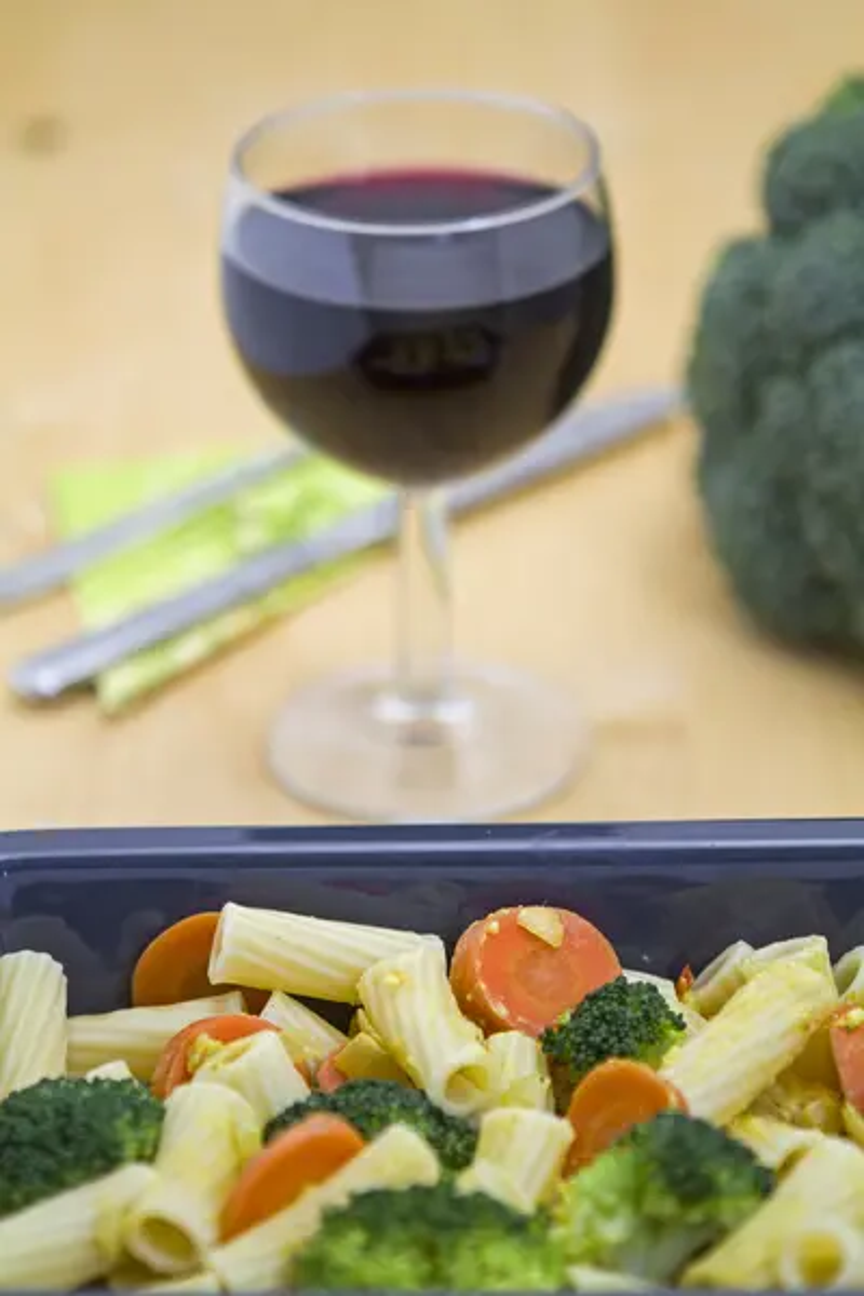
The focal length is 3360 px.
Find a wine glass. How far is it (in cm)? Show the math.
Position in the image: (417, 394)
Edge pixels: (411, 96), (424, 815)
Size in pixels = sqrt((424 - 411)^2 + (815 - 96)^2) = 719 px
Real size ≈ 14.3 cm
Depth = focal length * real size / size in pixels = 3360 * 14.3 / 719 = 66.8 cm
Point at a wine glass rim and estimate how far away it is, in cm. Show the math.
Position in the image: (420, 225)
Edge pixels: (230, 165), (597, 160)
Size in pixels = sqrt((597 - 230)^2 + (165 - 160)^2) = 367 px
Real size ≈ 7.2 cm
Depth = focal length * real size / size in pixels = 3360 * 7.2 / 367 = 65.9 cm
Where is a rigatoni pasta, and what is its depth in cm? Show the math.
Position in the image: (303, 1217)
Edge pixels: (219, 1279), (422, 1141)
Size in pixels = sqrt((422 - 219)^2 + (1279 - 1141)^2) = 245 px
Real size ≈ 3.4 cm
Depth = focal length * real size / size in pixels = 3360 * 3.4 / 245 = 46.6 cm
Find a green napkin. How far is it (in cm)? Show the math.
Position in the image: (199, 551)
Edge pixels: (78, 599), (376, 482)
Size in pixels = sqrt((376 - 78)^2 + (599 - 482)^2) = 320 px
Real size ≈ 7.2 cm
Depth = focal length * real size / size in pixels = 3360 * 7.2 / 320 = 75.6 cm
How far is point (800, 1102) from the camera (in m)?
0.512
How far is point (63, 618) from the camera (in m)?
0.724
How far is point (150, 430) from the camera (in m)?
0.804
